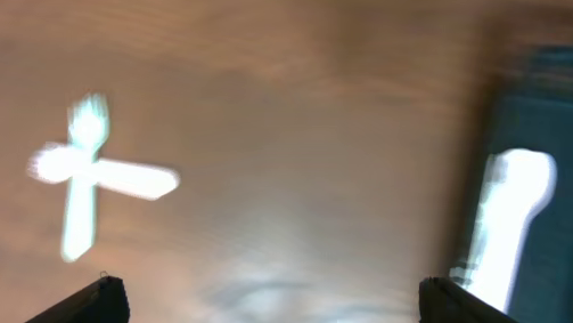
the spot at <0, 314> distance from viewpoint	391 mm
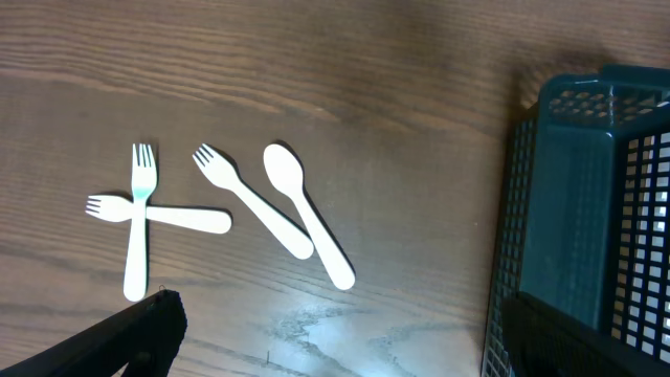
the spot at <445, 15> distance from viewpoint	350 mm
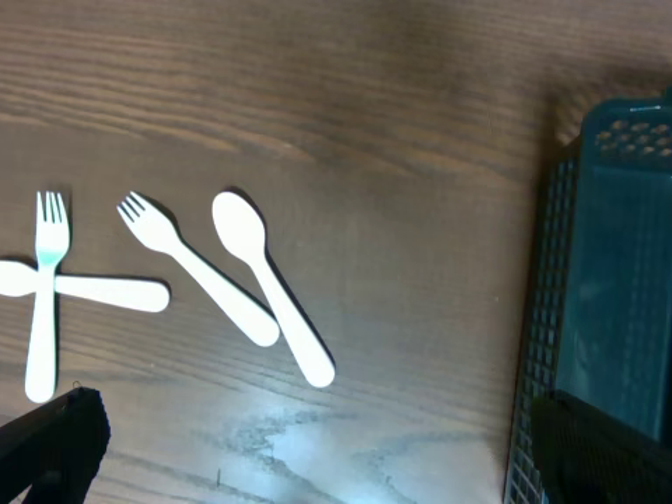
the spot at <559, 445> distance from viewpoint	84 mm
